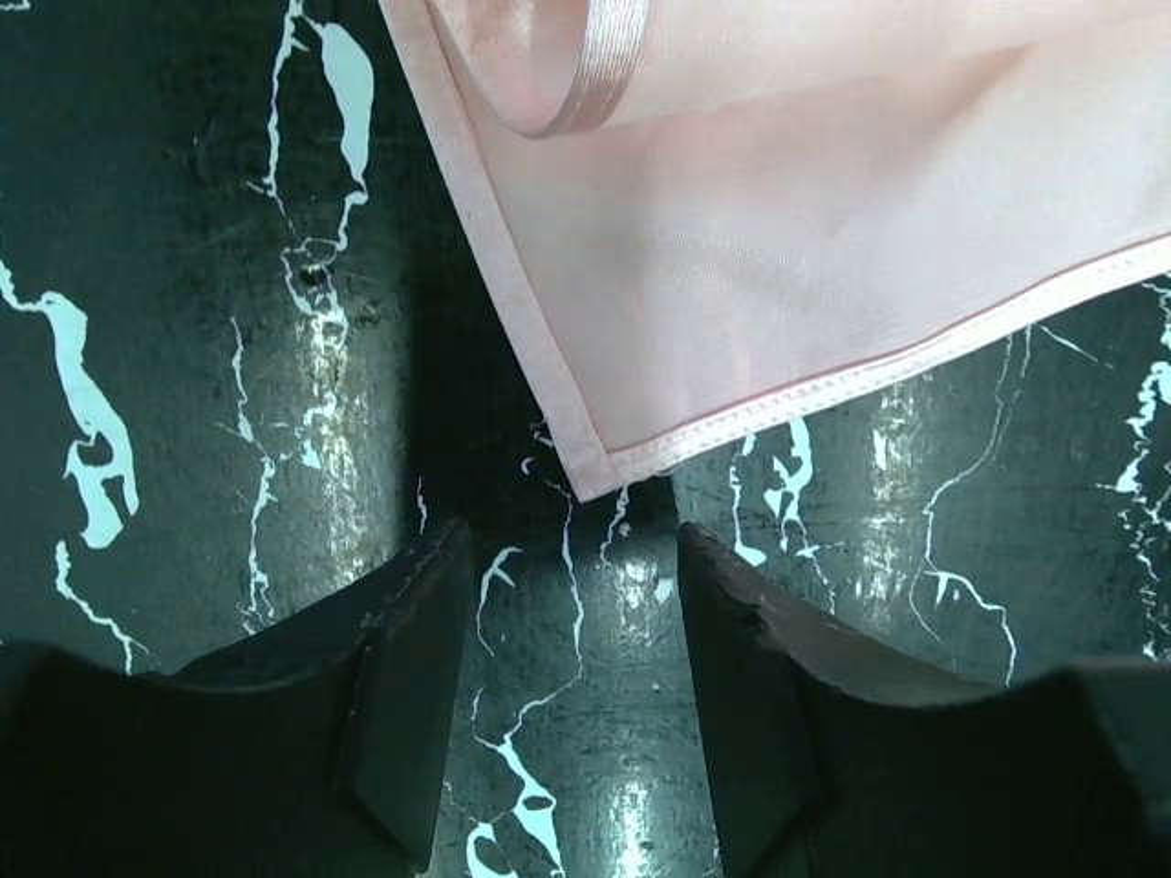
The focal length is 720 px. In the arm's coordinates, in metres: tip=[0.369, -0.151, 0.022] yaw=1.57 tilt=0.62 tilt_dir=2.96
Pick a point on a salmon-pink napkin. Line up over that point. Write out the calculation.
Salmon-pink napkin: pixel (745, 211)
Spot straight below the gripper: (573, 520)
Gap right in the image ~ 0.034 m
Gap up in the image ~ 0.066 m
Image right, in the arm's axes = (cos(yaw), sin(yaw)) = (cos(1.57), sin(1.57)) = (0.001, 1.000)
Image up, in the arm's axes = (-sin(yaw), cos(yaw)) = (-1.000, 0.001)
Move = gap right * image right + gap up * image up = 0.034 * (0.001, 1.000) + 0.066 * (-1.000, 0.001) = (-0.066, 0.034) m
Target = tip + move = (0.369, -0.151) + (-0.066, 0.034) = (0.303, -0.117) m
Distance to move = sqrt((-0.066)**2 + 0.034**2) = 0.074 m
Already lined up (within 0.02 m)? 0.074 >= 0.02, so no
